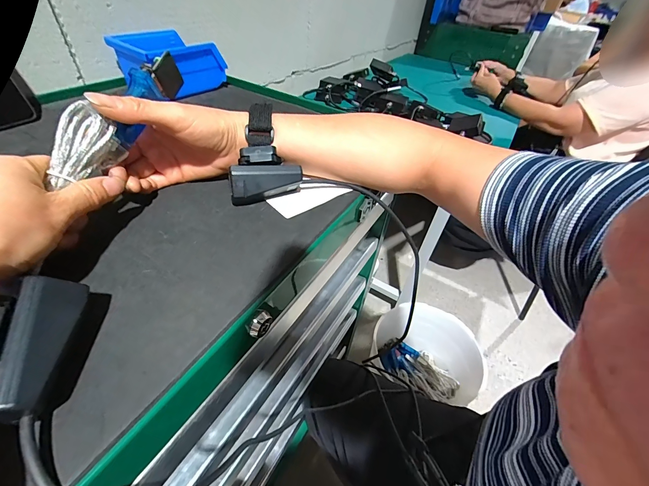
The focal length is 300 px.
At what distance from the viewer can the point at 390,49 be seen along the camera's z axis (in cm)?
143.7

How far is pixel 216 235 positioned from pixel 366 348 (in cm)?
100.4

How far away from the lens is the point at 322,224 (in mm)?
286

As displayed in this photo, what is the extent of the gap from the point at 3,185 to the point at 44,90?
1.318 feet

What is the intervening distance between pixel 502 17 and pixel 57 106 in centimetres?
161.6

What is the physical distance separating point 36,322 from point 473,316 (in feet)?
4.70

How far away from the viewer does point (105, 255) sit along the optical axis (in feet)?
0.80

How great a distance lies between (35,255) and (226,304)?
0.11 metres

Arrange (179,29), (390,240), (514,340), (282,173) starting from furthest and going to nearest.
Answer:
(390,240), (514,340), (179,29), (282,173)

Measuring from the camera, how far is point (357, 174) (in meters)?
0.32

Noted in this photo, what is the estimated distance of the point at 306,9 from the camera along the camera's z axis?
34.94 inches

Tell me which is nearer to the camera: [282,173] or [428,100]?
[282,173]

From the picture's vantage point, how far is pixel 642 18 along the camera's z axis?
31.88 inches

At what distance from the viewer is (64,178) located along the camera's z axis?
0.715 ft

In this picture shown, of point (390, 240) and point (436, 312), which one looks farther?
point (390, 240)

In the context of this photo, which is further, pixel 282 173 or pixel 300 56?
pixel 300 56

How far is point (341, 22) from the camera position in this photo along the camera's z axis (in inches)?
44.84

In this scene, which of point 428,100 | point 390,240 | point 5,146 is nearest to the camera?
point 5,146

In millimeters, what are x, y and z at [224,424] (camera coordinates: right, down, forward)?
(-99, 179, 298)

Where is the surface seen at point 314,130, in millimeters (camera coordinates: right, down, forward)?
(-10, -114, 308)

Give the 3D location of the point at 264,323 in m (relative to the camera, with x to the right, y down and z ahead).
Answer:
(-0.046, 0.061, 0.231)

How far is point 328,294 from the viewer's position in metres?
0.42

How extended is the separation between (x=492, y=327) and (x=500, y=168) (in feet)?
4.02
